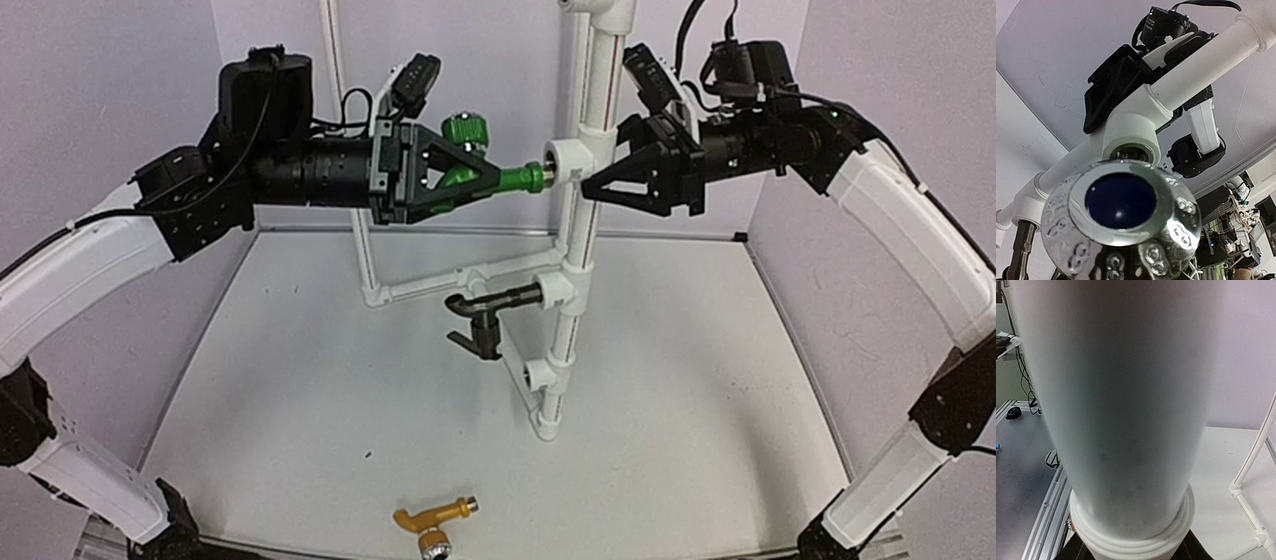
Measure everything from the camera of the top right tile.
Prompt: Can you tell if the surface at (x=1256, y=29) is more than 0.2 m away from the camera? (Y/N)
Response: N

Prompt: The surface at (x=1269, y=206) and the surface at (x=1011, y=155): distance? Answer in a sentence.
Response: Measured in 3D, the distance from the surface at (x=1269, y=206) to the surface at (x=1011, y=155) is 4.764 m.

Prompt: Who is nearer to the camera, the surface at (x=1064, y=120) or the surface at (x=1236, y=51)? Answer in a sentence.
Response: Looking at the surface at (x=1064, y=120) and the surface at (x=1236, y=51), what sits nearer the lens is the surface at (x=1236, y=51).

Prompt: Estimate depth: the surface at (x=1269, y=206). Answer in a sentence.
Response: The surface at (x=1269, y=206) appears at a camera distance of 3.574 m.

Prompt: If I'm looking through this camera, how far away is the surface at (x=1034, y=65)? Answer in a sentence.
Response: From where the picture was taken, the surface at (x=1034, y=65) is about 0.655 m away.

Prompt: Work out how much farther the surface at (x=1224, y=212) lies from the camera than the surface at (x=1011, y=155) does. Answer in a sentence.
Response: The distance from the camera to the surface at (x=1224, y=212) exceeds that to the surface at (x=1011, y=155) by 2.168 m.

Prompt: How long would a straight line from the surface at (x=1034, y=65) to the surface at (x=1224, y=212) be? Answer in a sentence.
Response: distance from the surface at (x=1034, y=65) to the surface at (x=1224, y=212) is roughly 3.020 m

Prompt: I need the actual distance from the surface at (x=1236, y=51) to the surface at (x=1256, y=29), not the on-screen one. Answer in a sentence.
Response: The distance of the surface at (x=1236, y=51) from the surface at (x=1256, y=29) is about 0.025 m.

